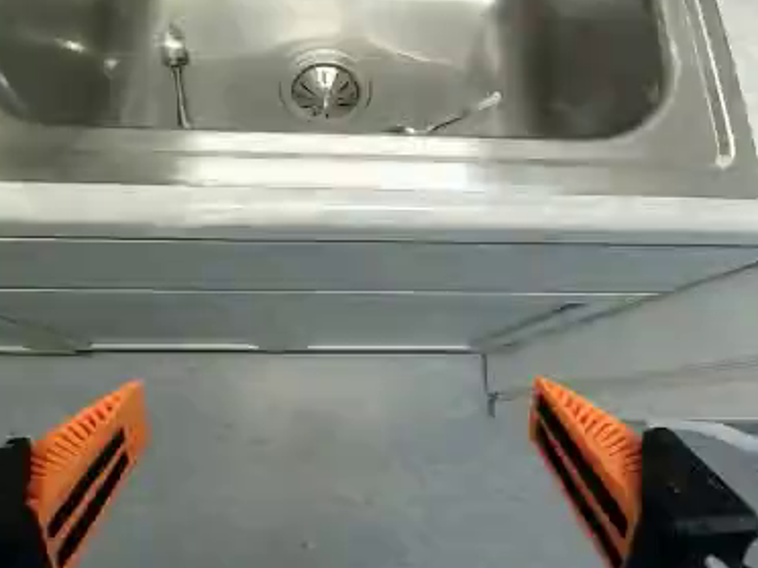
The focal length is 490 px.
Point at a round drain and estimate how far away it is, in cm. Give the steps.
Position in the image: (327, 88)
Endpoints: (288, 89), (363, 89)
Span in the image = 363 − 288 = 75 px
Real span ≈ 9.4 cm
Depth = focal length × real span / span in the image = 490 × 9.4 / 75 = 61.4 cm
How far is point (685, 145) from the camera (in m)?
0.360
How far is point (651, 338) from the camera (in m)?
0.609
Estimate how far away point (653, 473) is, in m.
0.114
